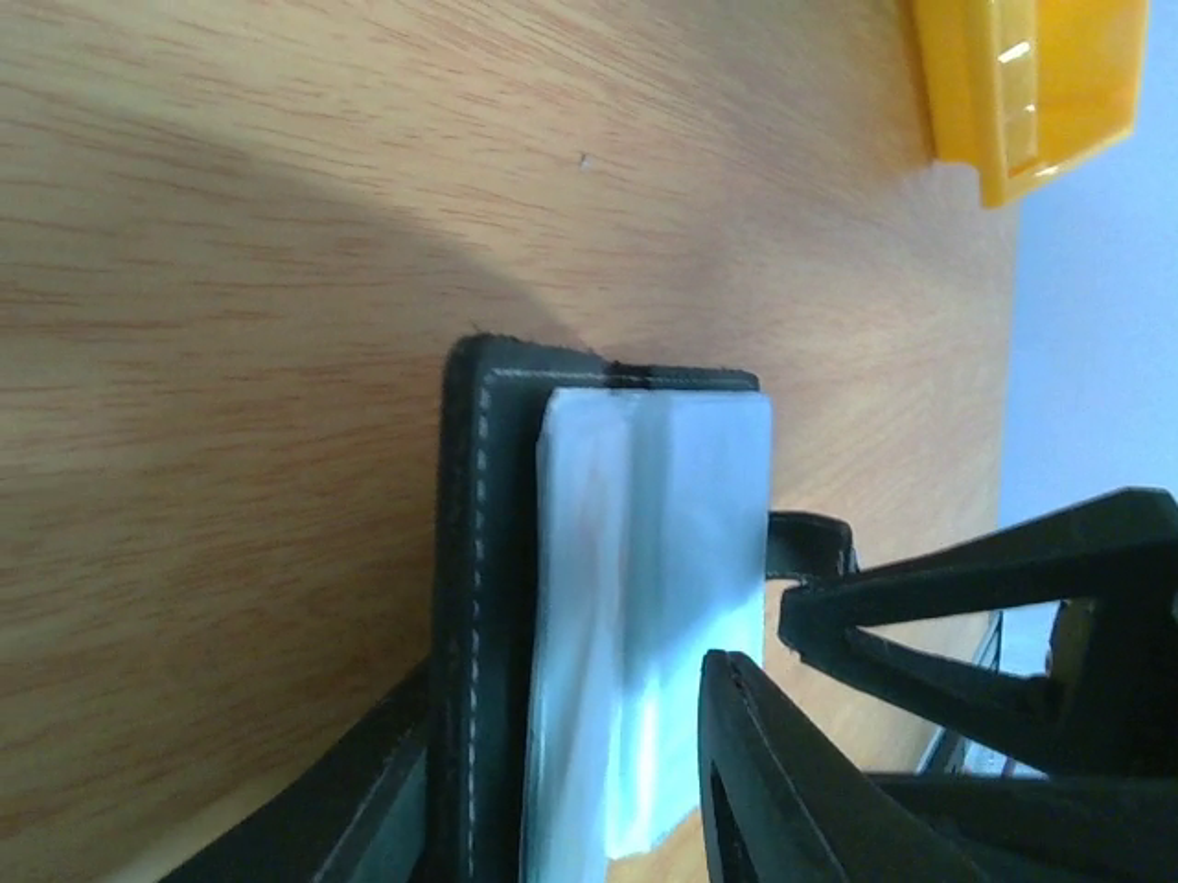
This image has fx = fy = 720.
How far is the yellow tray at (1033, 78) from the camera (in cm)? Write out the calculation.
Physical size: about 9.3 cm
Edge pixels: (930, 103), (1136, 103)
Apparent size = 1136 - 930 = 206 px
Depth = focal length * physical size / apparent size = 720 * 9.3 / 206 = 32.5 cm
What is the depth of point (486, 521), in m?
0.07
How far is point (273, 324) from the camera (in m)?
0.09
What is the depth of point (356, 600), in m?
0.11
